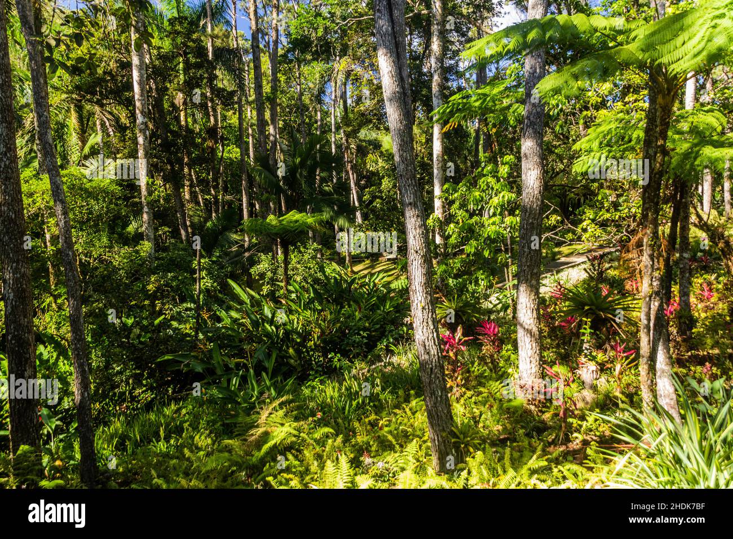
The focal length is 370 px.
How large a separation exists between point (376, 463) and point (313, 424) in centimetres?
107

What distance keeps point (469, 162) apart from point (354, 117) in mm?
5980

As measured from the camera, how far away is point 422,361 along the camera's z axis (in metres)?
3.80

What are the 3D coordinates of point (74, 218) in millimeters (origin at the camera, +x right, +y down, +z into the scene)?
(-4821, -842, 6051)

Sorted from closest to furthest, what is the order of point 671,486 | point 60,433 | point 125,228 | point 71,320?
point 671,486 < point 71,320 < point 60,433 < point 125,228

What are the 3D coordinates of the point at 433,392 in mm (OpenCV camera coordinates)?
(690, 1273, 3791)

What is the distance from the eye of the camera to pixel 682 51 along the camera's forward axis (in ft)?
8.79

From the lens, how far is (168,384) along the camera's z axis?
5.92 m

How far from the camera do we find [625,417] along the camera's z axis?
3.55 meters

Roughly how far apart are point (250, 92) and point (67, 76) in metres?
9.70

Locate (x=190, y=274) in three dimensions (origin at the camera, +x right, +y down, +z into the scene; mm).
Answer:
(-3779, 115, 7895)

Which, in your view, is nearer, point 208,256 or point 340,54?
point 208,256

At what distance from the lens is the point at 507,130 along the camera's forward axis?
12195mm

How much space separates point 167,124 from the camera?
12.7 m

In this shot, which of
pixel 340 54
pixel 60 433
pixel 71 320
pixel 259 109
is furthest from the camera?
pixel 340 54

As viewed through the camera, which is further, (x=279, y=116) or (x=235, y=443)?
(x=279, y=116)

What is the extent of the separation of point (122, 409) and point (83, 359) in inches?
80.7

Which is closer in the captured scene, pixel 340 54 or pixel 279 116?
pixel 340 54

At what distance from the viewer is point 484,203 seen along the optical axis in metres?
7.46

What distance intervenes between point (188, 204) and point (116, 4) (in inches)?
376

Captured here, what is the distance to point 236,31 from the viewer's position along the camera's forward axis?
1638cm

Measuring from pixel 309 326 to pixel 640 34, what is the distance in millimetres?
6162

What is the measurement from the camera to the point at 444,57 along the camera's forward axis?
49.9 ft
